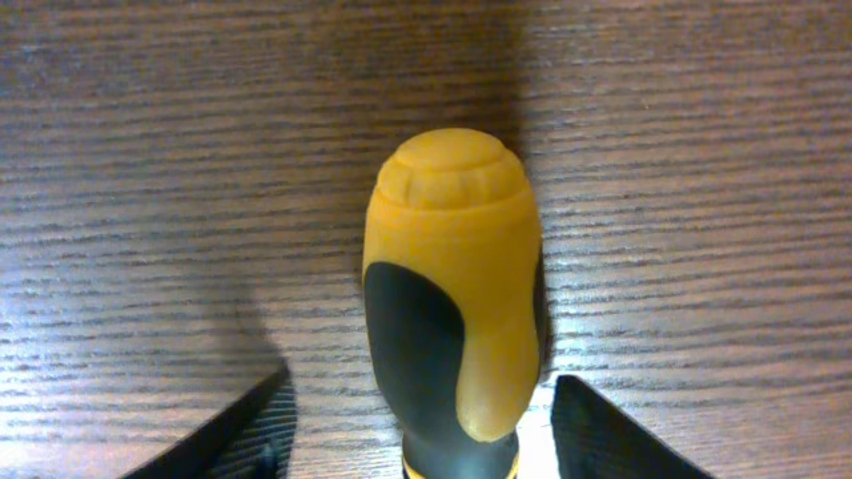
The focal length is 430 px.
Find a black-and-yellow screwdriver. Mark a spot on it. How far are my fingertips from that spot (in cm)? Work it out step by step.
Where the fingertips would meet: at (421, 396), depth ~ 9.5 cm
Black-and-yellow screwdriver: at (454, 288), depth ~ 5.7 cm
Forward = object depth - fingertip depth = 5.7 - 9.5 = -3.8 cm
Right of the fingertips ~ 0.5 cm
Down from the fingertips ~ -2.8 cm
Total distance = sqrt(forward**2 + right**2 + down**2) = sqrt((-3.8)**2 + 0.5**2 + (-2.8)**2) = 4.7 cm
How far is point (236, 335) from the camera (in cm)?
9.0
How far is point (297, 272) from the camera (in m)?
0.09
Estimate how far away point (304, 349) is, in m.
0.09
